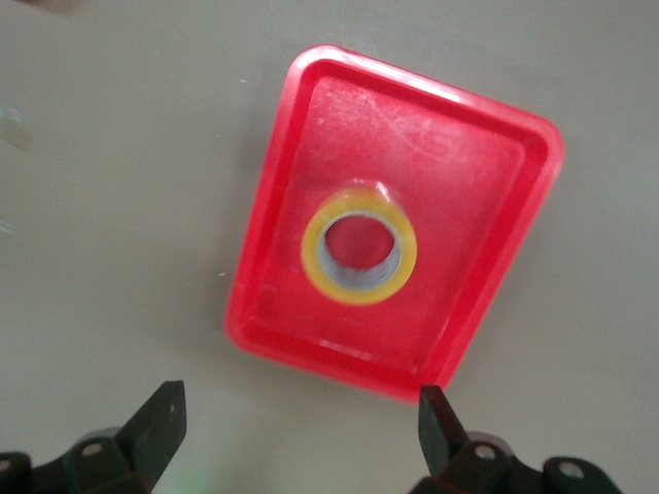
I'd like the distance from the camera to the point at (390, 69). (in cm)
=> 35.2 cm
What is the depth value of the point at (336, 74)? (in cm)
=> 36.9 cm
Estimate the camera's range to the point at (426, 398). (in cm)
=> 13.6 cm
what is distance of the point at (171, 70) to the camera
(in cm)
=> 39.1 cm
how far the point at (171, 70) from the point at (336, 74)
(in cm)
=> 16.5 cm
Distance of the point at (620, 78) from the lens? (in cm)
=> 36.2 cm
